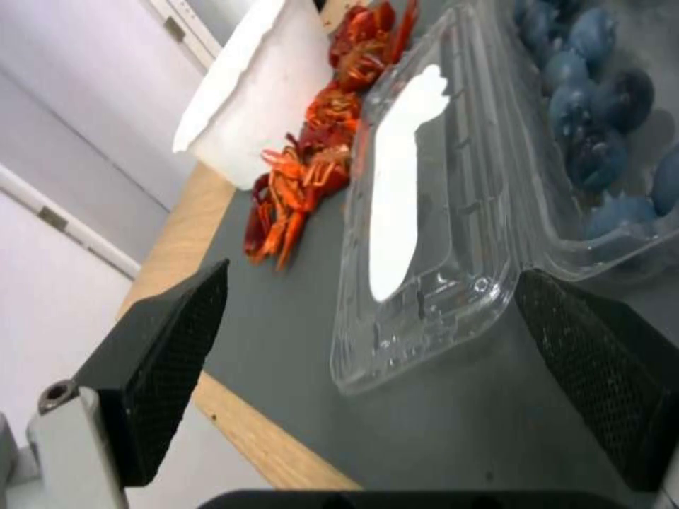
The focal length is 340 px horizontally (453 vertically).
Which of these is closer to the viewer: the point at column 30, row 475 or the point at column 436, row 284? point at column 30, row 475
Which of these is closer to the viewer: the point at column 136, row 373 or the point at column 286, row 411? point at column 136, row 373
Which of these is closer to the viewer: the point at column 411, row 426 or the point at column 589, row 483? point at column 589, row 483
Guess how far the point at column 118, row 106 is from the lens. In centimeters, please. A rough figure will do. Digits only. 88
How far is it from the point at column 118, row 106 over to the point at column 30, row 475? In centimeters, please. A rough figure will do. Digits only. 103
